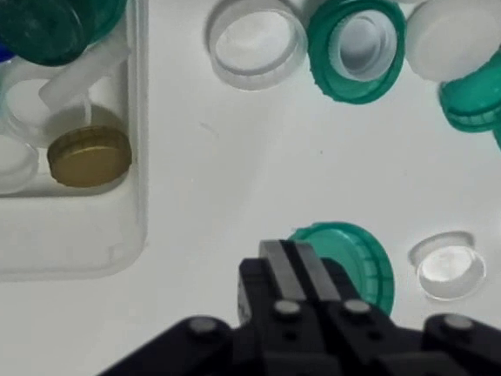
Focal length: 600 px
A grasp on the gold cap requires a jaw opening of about 1.5 inches.
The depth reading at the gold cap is 10.6 inches.
